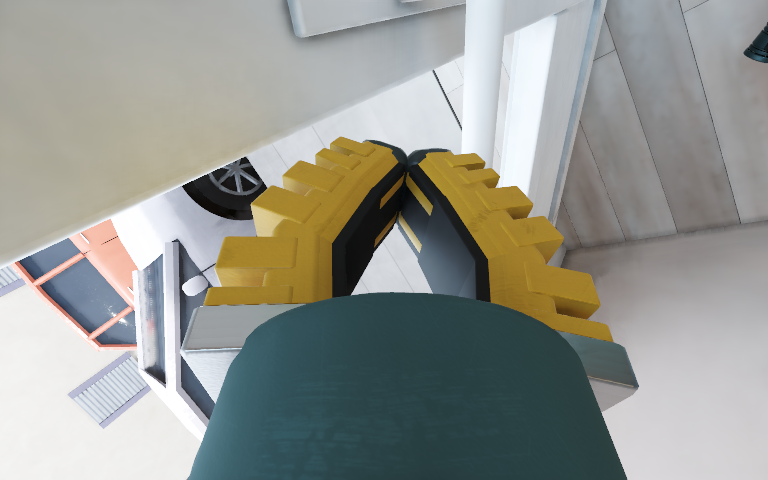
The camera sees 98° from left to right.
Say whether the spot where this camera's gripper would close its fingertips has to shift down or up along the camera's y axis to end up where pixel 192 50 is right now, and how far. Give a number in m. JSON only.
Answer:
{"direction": "up", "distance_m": 0.043}

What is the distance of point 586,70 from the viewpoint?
89.0cm

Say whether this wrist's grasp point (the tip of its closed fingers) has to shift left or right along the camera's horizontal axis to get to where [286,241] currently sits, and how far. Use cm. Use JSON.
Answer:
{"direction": "left", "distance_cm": 2.7}

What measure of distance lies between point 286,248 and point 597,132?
1248 mm

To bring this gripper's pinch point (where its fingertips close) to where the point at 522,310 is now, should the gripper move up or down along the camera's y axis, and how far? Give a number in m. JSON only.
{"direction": "down", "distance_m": 0.029}

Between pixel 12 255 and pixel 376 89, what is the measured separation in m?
0.155

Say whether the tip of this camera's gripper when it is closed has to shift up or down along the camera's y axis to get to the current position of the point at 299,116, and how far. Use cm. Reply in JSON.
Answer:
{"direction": "up", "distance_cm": 3.7}

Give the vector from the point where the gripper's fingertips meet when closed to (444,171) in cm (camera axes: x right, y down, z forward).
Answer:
(1.2, -0.6, -1.5)

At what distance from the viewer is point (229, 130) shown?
117mm

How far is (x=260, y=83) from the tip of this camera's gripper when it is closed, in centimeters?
6.7

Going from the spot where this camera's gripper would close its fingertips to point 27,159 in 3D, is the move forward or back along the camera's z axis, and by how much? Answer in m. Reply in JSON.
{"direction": "back", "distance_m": 0.039}

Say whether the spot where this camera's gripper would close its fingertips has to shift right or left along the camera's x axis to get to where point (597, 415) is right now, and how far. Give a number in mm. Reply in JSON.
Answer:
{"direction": "right", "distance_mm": 24}

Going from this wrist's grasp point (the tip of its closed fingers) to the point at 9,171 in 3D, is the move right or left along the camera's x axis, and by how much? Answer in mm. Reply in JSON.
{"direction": "left", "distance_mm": 91}

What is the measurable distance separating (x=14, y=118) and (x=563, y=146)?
116.2 centimetres

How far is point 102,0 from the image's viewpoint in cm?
8.2

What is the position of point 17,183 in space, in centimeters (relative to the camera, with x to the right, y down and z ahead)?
(-8.5, -1.3, 7.8)

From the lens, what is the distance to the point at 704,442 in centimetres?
59.4

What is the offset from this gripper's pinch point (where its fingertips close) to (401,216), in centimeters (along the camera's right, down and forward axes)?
(0.0, 0.6, 0.4)

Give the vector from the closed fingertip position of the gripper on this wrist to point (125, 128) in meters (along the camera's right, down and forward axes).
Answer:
(-0.077, -0.016, -0.025)

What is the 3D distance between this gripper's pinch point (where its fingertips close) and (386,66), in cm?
10.1
